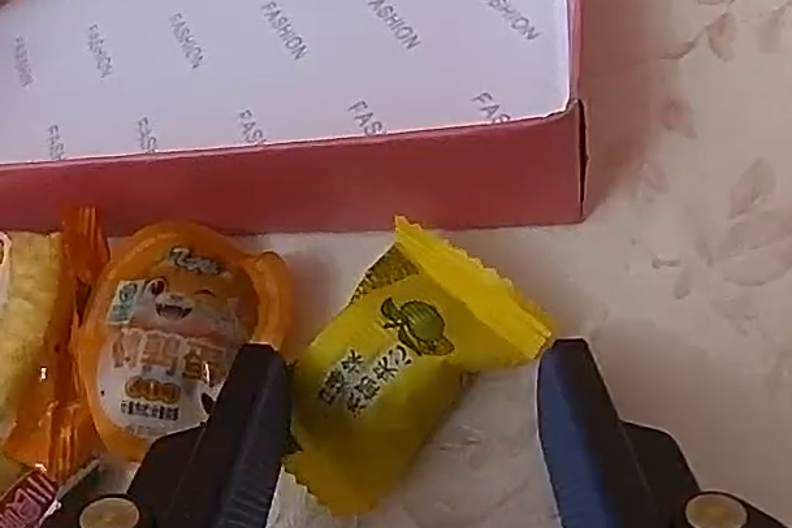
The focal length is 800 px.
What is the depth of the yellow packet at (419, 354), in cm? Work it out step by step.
True span ≈ 4.5 cm
Endpoints: (317, 497), (484, 265)
Span in pixels = sqrt((484 - 317)^2 + (497 - 265)^2) = 286 px
Distance from the camera = focal length * true span / span in pixels = 800 * 4.5 / 286 = 12.6 cm
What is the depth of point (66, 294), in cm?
13.4
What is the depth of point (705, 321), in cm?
12.9
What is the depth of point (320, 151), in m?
0.13
